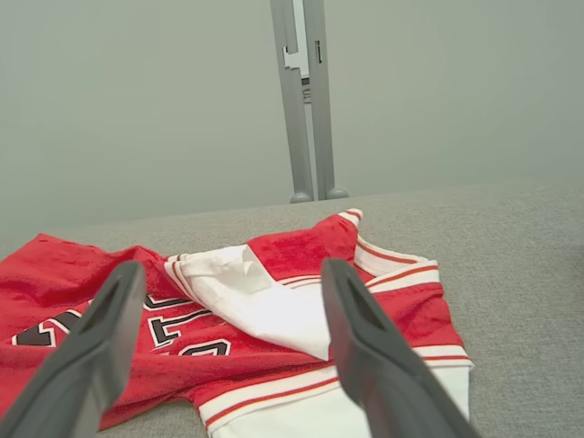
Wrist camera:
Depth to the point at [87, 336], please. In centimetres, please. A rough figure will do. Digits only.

8

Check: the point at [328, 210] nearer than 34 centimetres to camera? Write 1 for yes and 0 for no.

0

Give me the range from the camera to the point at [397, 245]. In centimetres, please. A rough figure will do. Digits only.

41

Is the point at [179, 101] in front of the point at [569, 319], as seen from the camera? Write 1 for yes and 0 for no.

0

